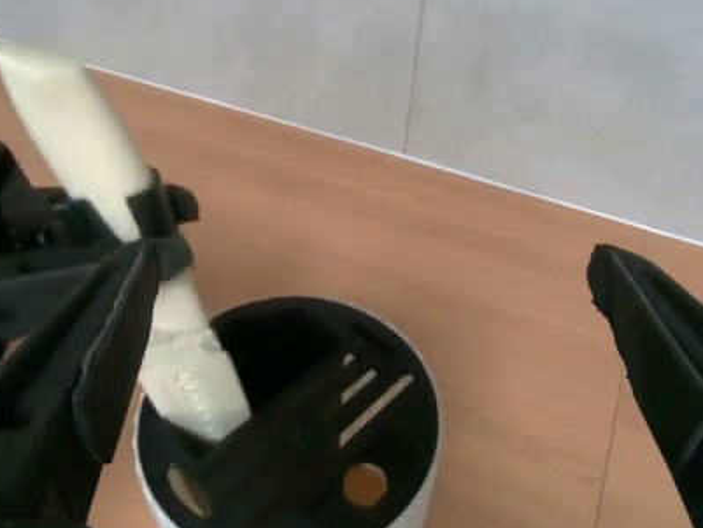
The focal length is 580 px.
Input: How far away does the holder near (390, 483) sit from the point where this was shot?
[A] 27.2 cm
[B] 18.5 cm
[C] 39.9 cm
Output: A
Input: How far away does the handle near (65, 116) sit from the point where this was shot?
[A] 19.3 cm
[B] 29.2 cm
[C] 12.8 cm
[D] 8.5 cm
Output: A
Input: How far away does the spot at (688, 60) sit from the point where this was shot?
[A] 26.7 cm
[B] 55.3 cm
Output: B
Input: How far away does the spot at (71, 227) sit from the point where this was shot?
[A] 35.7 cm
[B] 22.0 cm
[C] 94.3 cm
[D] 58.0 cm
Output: B
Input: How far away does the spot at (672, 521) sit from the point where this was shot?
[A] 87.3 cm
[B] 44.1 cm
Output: B
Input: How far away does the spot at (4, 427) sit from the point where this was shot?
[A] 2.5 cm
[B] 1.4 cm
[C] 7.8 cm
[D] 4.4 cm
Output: C
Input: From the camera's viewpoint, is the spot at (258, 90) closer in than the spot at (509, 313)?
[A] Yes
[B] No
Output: B
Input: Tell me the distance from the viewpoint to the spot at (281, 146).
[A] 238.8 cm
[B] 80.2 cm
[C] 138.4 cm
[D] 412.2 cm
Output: B
